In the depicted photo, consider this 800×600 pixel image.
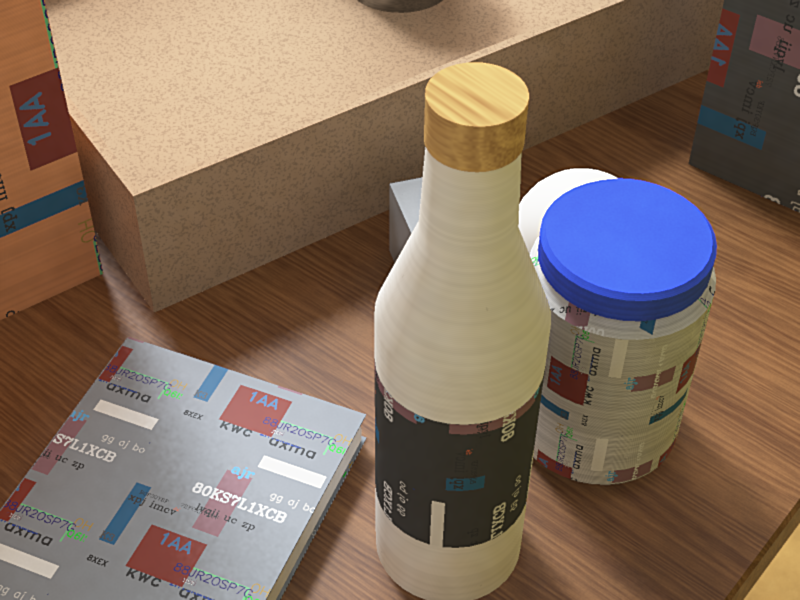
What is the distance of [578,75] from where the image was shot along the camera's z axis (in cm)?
71.1

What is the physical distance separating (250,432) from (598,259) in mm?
170

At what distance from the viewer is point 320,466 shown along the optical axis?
55.6 centimetres

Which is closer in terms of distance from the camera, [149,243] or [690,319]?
[690,319]

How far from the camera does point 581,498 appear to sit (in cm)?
56.8

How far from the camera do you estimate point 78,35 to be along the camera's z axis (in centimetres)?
78.9

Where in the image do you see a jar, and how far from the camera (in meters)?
[620,325], 0.499 meters

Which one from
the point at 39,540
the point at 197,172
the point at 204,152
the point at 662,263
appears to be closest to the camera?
the point at 662,263

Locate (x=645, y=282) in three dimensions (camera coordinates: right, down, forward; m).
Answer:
(0.090, -0.006, 0.491)

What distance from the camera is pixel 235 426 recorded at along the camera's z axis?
0.571 meters

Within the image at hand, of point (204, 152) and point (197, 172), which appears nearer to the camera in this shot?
point (197, 172)

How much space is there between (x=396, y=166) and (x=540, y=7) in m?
0.199

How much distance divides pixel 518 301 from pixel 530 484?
0.546ft

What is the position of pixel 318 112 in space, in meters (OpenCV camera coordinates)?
(-0.045, -0.104, 0.741)

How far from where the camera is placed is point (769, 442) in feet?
1.933

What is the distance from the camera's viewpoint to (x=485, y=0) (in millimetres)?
818

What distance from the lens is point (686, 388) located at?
545 mm

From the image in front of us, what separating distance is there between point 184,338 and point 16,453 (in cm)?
9.4
